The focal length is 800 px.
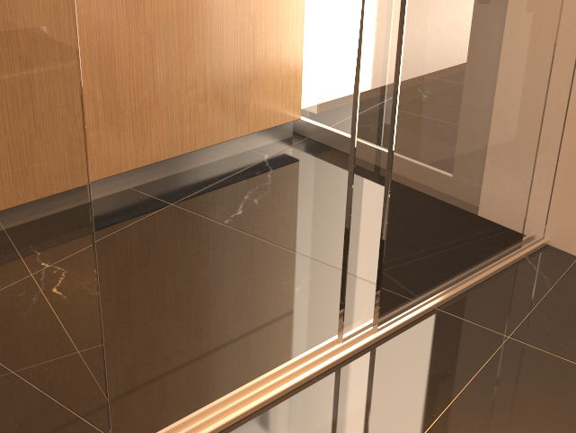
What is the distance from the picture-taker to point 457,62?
210 cm

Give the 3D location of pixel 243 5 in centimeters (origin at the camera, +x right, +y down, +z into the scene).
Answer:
(-18, -84, 314)

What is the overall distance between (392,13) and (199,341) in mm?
1040

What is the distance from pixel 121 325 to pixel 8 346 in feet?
2.76

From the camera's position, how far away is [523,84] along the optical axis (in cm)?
237

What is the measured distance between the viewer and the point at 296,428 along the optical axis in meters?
1.96

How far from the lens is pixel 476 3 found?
207 cm

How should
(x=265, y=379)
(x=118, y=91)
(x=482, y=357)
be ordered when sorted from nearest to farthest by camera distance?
(x=265, y=379)
(x=482, y=357)
(x=118, y=91)

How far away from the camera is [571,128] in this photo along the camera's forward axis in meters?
2.64

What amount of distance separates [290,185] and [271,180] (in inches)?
3.6

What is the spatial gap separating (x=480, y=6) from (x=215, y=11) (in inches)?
50.0

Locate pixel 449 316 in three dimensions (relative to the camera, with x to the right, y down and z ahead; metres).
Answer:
(0.48, 0.30, 2.42)

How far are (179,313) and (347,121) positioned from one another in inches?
56.2

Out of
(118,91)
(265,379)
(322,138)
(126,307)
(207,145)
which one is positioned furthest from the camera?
(322,138)

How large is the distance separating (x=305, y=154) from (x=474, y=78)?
1.39 meters

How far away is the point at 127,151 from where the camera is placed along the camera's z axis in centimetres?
300

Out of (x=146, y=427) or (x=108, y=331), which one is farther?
(x=108, y=331)

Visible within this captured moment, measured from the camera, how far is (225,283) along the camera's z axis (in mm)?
2540

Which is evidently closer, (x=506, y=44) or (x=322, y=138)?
(x=506, y=44)

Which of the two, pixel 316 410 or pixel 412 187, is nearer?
pixel 316 410

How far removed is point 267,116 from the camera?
3.45 meters

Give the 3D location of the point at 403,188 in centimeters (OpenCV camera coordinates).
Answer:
(30, -7, 214)

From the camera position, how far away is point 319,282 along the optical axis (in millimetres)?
2566
